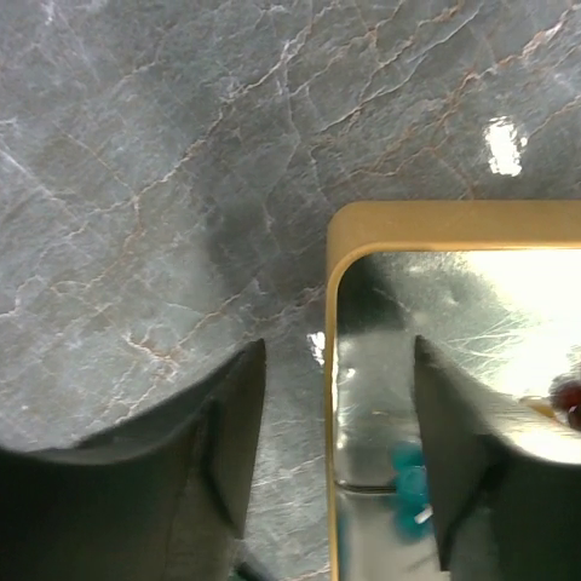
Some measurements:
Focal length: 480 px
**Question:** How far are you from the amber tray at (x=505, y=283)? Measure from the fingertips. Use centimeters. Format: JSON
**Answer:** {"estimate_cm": 6.1}

